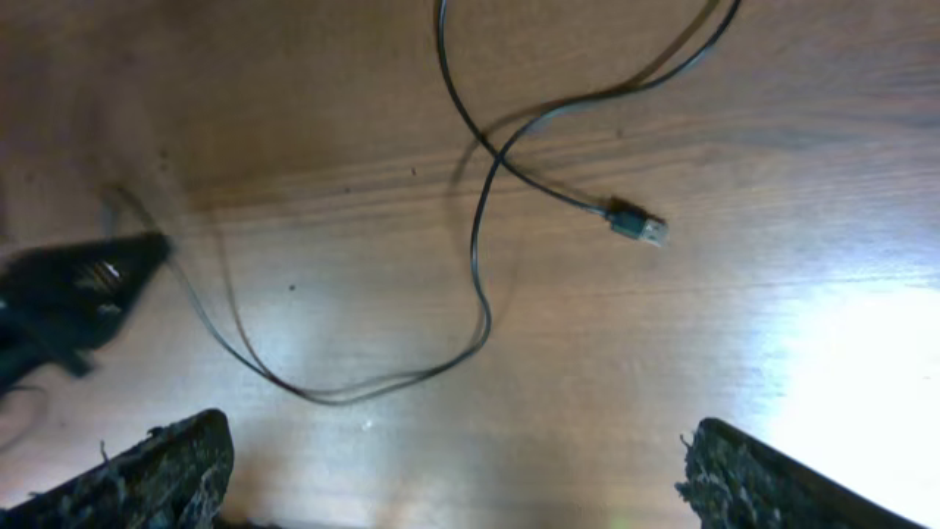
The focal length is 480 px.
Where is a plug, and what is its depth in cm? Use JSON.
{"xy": [632, 221], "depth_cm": 26.8}
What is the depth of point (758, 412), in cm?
29.1
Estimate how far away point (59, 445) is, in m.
0.573
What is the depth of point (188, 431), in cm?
8.1
